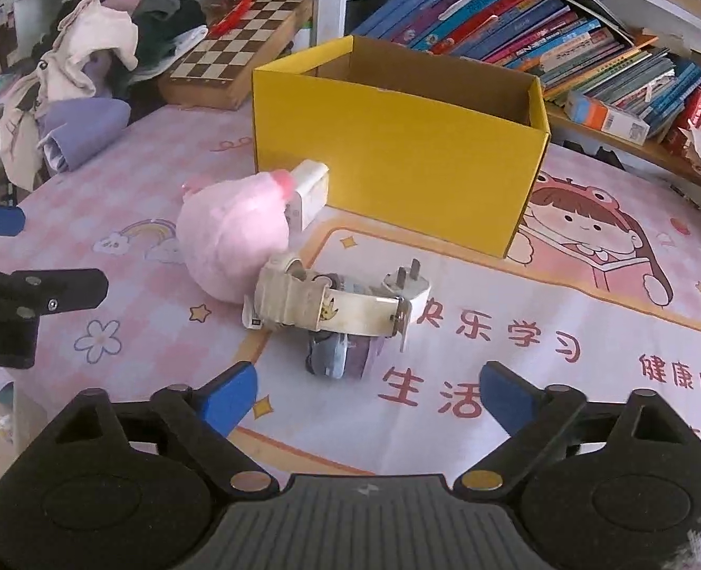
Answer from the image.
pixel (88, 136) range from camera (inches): 15.2
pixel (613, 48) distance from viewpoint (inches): 18.0
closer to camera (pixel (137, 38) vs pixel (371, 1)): pixel (137, 38)
